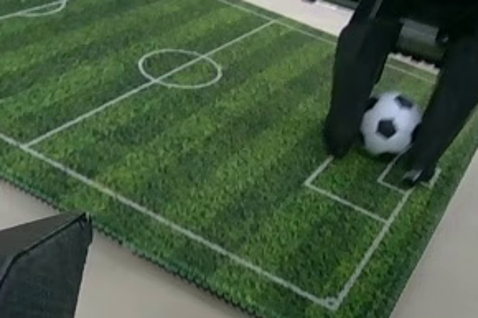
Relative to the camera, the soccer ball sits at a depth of 9 inches.
